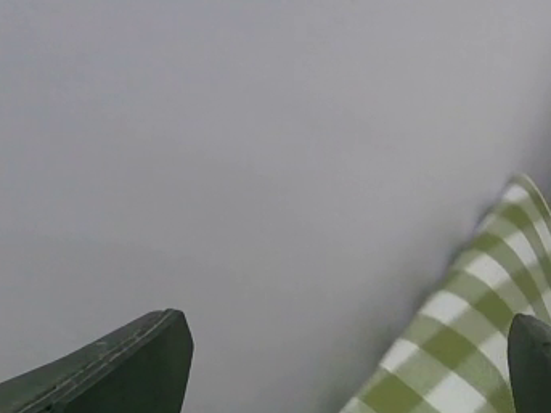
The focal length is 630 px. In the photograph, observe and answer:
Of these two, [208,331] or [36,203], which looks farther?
[208,331]

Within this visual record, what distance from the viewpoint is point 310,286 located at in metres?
0.352

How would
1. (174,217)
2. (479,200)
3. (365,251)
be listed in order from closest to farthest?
(174,217), (365,251), (479,200)

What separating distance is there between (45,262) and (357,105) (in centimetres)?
18.8

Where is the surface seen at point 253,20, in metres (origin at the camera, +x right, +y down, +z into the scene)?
(-0.010, -0.085, 0.302)

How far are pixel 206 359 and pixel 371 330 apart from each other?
13.1cm

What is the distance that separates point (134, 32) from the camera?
26.4 cm

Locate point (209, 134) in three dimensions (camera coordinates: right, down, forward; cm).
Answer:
(-2.9, -3.2, 29.4)

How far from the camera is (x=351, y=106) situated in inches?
14.05

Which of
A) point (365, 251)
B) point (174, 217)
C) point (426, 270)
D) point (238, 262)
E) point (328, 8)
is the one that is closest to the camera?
point (174, 217)

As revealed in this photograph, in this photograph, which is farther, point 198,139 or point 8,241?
point 198,139

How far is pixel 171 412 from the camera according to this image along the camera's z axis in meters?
0.139

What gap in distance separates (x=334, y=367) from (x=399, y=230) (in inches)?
3.80

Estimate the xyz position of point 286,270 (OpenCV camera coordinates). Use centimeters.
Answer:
(0.6, 3.5, 33.8)

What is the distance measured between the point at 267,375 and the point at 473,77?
253 millimetres

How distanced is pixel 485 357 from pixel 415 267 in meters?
0.094

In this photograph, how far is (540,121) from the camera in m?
0.527

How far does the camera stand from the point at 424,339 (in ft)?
1.152

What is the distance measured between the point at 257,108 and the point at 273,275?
0.085 metres

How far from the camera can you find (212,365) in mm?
312

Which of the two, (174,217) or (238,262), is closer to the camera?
(174,217)

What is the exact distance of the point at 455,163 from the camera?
17.38 inches

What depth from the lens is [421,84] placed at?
1.312 ft
